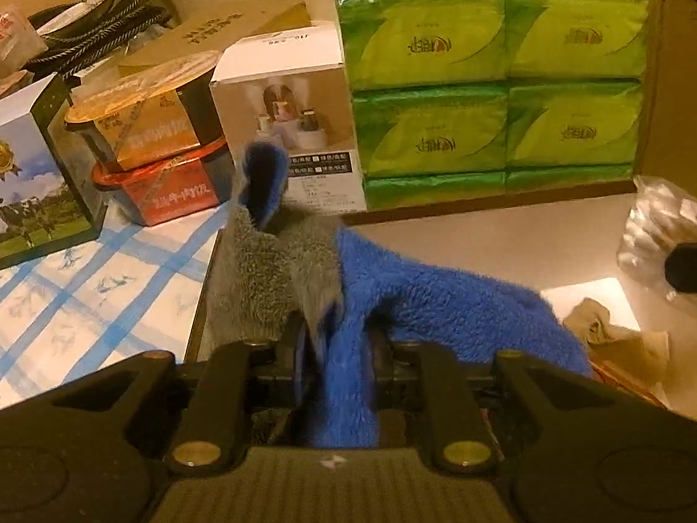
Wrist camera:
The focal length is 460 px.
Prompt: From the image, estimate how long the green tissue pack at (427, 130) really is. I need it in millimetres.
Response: Around 129 millimeters

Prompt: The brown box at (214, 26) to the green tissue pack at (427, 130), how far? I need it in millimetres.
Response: Around 738 millimeters

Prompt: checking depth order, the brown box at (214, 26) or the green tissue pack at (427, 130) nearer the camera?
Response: The green tissue pack

